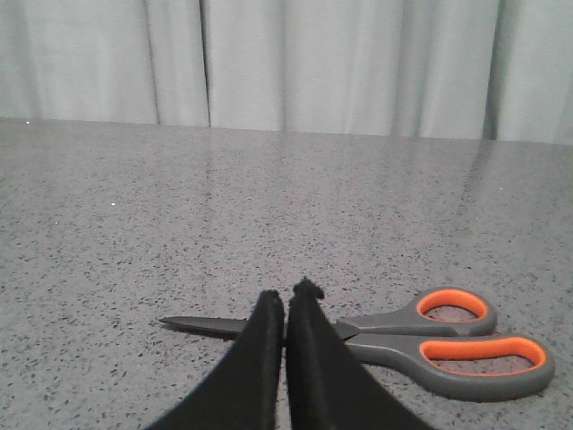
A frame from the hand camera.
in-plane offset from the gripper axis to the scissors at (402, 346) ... right: 2.4in, down: 3.0in
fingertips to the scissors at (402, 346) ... 5.1in
